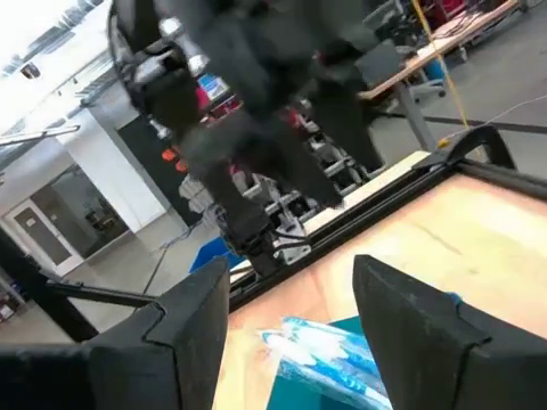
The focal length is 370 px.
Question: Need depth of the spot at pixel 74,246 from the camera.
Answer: 197.9 inches

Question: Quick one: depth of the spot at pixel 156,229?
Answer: 204.3 inches

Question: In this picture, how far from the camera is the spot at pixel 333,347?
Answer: 13.4 inches

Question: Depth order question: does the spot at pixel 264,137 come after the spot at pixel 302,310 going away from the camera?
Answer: no

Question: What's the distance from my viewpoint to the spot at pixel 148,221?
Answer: 209.9 inches

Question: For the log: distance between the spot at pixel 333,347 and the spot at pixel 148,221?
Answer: 210.0 inches

